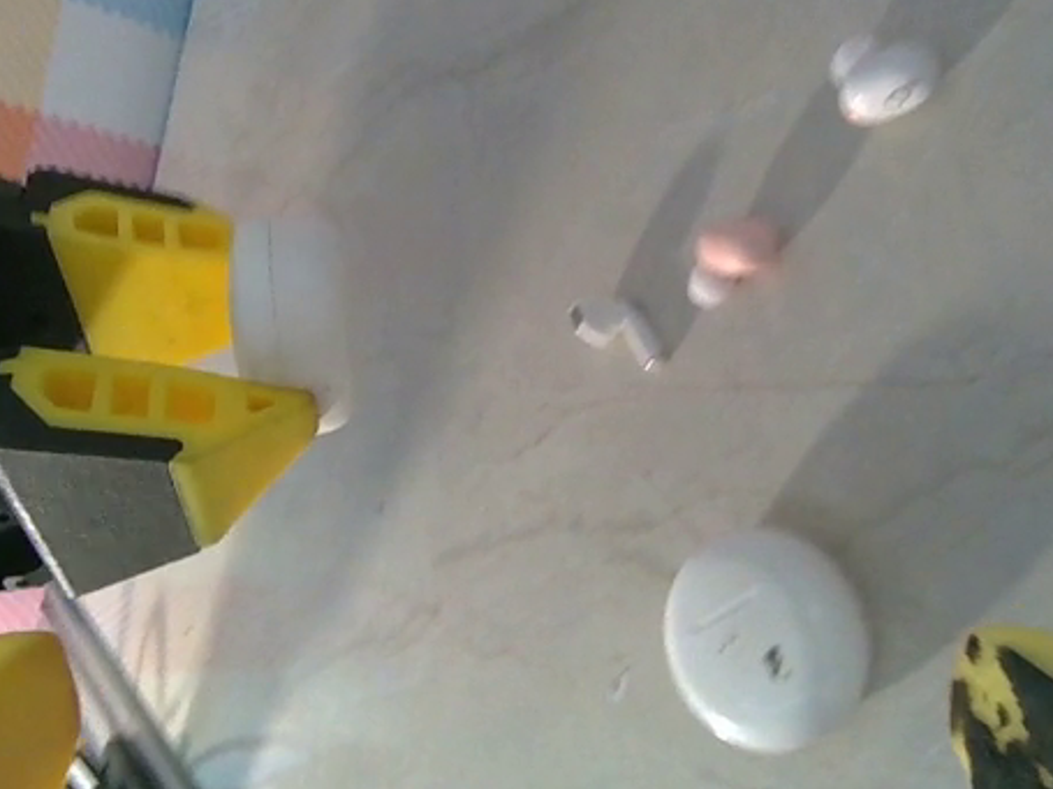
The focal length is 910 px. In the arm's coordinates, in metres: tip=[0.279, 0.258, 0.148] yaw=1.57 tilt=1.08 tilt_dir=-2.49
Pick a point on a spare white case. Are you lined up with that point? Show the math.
Spare white case: at (767, 639)
Spot straight below the gripper: (1031, 647)
Gap right in the image ~ -0.047 m
Gap up in the image ~ 0.002 m
Image right, in the arm's axes = (cos(yaw), sin(yaw)) = (cos(1.57), sin(1.57)) = (0.001, 1.000)
Image up, in the arm's axes = (-sin(yaw), cos(yaw)) = (-1.000, 0.001)
Move = gap right * image right + gap up * image up = -0.047 * (0.001, 1.000) + 0.002 * (-1.000, 0.001) = (-0.002, -0.047) m
New position = tip + move = (0.279, 0.258) + (-0.002, -0.047) = (0.277, 0.211) m
Length of the move = sqrt((-0.002)**2 + (-0.047)**2) = 0.047 m
Lined up (within 0.02 m)? 0.047 >= 0.02, so no
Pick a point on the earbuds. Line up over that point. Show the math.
Earbuds: at (734, 251)
Spot straight below the gripper: (1031, 647)
Gap right in the image ~ -0.050 m
Gap up in the image ~ 0.097 m
Image right, in the arm's axes = (cos(yaw), sin(yaw)) = (cos(1.57), sin(1.57)) = (0.001, 1.000)
Image up, in the arm's axes = (-sin(yaw), cos(yaw)) = (-1.000, 0.001)
Move = gap right * image right + gap up * image up = -0.050 * (0.001, 1.000) + 0.097 * (-1.000, 0.001) = (-0.097, -0.050) m
New position = tip + move = (0.279, 0.258) + (-0.097, -0.050) = (0.182, 0.208) m
Length of the move = sqrt((-0.097)**2 + (-0.050)**2) = 0.109 m
Lined up before the move (within 0.02 m)? 0.109 >= 0.02, so no
